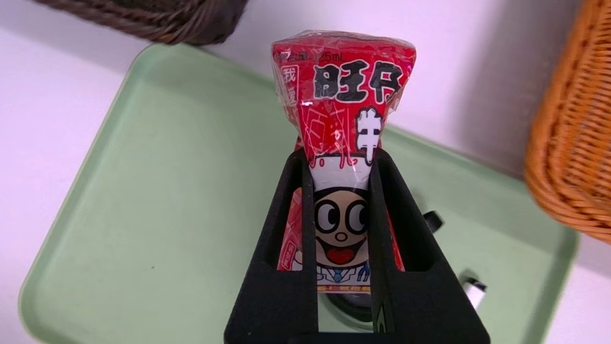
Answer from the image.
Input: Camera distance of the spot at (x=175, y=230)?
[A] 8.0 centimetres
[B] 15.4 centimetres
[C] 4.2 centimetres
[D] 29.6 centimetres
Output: [D]
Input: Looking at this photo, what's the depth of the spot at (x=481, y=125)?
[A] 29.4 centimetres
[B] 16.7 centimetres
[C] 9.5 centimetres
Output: [A]
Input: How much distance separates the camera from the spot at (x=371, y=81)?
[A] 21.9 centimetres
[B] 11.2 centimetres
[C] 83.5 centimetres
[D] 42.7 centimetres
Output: [B]
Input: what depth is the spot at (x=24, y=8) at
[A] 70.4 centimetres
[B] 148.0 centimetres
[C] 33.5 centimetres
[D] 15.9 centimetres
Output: [C]
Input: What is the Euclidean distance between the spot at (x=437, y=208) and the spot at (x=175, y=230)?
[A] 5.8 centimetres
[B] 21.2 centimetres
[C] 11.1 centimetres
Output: [B]
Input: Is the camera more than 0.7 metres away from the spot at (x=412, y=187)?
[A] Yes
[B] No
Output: [B]
